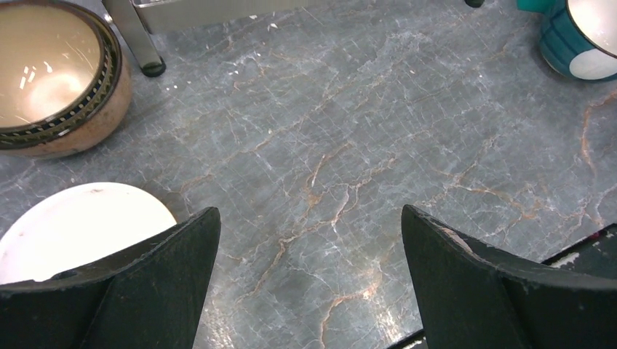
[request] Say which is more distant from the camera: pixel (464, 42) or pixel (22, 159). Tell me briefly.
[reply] pixel (464, 42)
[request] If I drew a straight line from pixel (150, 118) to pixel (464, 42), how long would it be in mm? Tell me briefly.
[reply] Around 350 millimetres, point to point.
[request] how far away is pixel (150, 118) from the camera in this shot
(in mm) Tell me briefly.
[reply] Maybe 293 millimetres.
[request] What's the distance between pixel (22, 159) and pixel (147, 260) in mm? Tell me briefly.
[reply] ~278 millimetres
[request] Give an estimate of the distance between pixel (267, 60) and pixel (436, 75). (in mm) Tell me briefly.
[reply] Somewhere around 183 millimetres.
